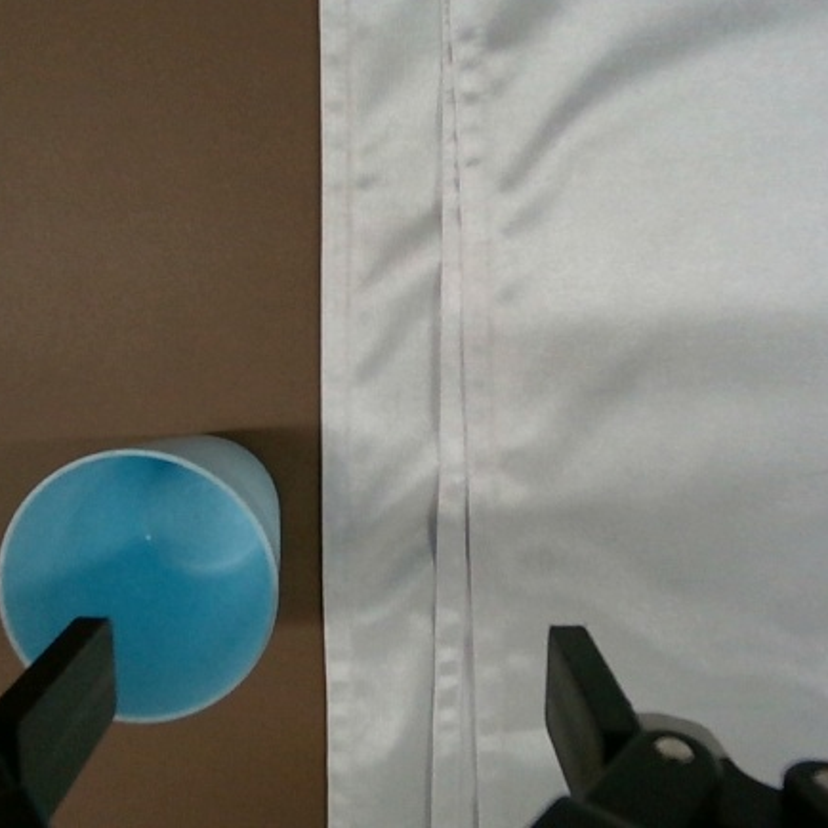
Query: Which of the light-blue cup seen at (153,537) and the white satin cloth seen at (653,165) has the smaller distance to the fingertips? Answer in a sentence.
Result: Looking at the light-blue cup seen at (153,537) and the white satin cloth seen at (653,165), the one closer to the robot's fingers is the light-blue cup.
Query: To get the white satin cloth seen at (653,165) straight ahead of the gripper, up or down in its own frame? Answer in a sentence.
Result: In gripper coordinates, pointing straight at the white satin cloth seen at (653,165) requires the gripper to move up.
